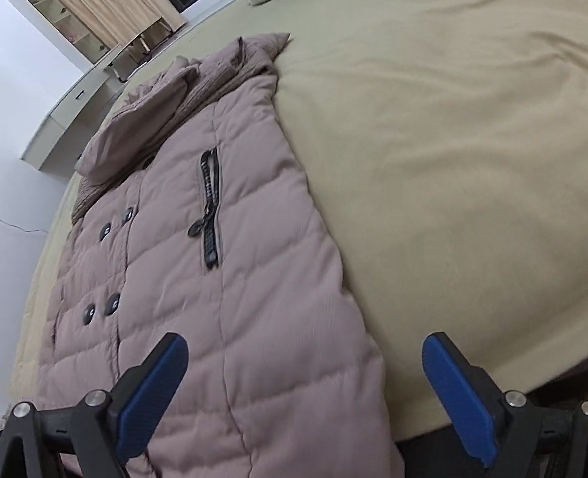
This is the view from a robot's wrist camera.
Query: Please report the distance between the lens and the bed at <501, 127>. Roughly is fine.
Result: 15 centimeters
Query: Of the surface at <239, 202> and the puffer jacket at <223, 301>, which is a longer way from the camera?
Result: the surface at <239, 202>
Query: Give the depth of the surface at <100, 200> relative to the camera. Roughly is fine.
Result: 40 centimeters
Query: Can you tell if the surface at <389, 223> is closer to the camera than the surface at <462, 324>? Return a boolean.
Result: false
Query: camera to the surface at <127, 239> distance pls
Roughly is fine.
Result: 28 centimeters
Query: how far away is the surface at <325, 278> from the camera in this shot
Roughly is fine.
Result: 16 centimeters
